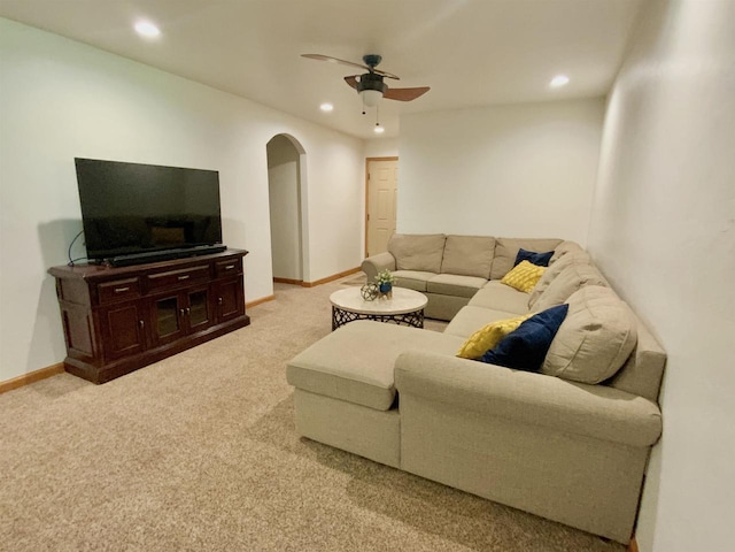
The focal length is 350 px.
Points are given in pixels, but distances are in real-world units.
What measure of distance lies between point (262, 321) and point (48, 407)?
1.94m

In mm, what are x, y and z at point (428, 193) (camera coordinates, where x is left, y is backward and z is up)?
(-858, -4910, 1146)

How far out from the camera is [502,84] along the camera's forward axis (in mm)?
3557

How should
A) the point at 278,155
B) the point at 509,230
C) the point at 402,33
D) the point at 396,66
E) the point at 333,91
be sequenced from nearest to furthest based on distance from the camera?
1. the point at 402,33
2. the point at 396,66
3. the point at 333,91
4. the point at 509,230
5. the point at 278,155

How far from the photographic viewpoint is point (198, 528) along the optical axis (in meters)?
1.45

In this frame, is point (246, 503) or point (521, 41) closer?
point (246, 503)

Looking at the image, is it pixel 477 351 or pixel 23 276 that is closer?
pixel 477 351

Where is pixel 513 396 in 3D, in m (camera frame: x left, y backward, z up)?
(-0.56, -1.36, -0.46)

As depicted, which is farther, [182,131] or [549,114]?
[549,114]

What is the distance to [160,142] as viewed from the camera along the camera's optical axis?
332cm

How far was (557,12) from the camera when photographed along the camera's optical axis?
2.18m

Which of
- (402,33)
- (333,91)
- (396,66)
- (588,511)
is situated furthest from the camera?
(333,91)

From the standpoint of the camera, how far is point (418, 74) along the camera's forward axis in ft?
10.7

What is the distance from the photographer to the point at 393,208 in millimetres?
6754

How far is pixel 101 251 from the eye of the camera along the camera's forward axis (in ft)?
8.99

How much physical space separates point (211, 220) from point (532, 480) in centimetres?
338

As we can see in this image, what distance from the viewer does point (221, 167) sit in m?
3.93

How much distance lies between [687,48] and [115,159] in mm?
3763

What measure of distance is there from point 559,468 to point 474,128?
4.15m

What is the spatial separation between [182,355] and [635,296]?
3.30 m

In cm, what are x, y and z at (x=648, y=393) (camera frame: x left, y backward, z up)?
(-104, -130, -44)

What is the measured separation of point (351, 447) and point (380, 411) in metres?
0.30

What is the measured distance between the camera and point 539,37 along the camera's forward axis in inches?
99.1
